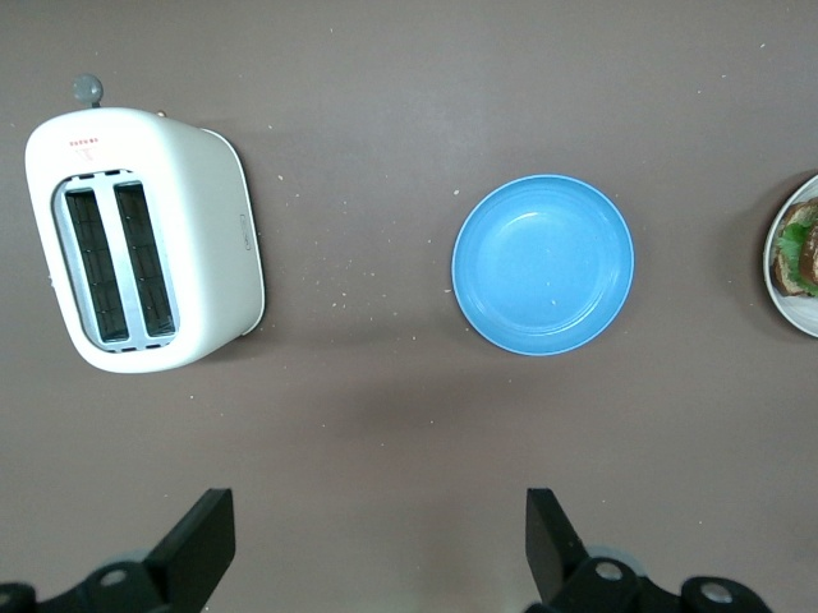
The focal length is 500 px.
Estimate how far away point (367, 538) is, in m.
0.639
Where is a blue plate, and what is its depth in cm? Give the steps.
Location: (543, 249)
Opposite edges: (453, 264), (633, 264)
Size in the image = 633 - 453 = 180 px
Real size ~ 19.6 cm
Depth = focal length * real size / size in the image = 500 * 19.6 / 180 = 54.4 cm
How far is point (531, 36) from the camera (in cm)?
51.6
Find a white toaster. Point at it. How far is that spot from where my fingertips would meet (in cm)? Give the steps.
Where the fingertips would meet: pixel (382, 499), depth ~ 16.4 cm
White toaster: pixel (141, 198), depth ~ 43.3 cm
Forward = object depth - fingertip depth = 43.3 - 16.4 = 26.9 cm
Right of the fingertips ~ -22.9 cm
Down from the fingertips ~ -16.2 cm
Total distance = sqrt(forward**2 + right**2 + down**2) = sqrt(26.9**2 + (-22.9)**2 + (-16.2)**2) = 38.9 cm
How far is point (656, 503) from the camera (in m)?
0.619
